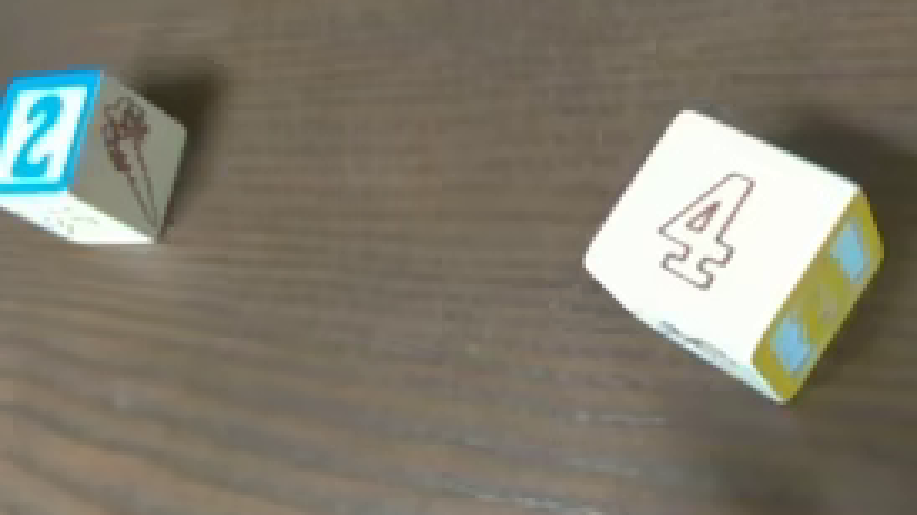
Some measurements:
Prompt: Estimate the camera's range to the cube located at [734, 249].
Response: Somewhere near 0.156 m.

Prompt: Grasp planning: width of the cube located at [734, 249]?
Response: Just about 0.039 m.

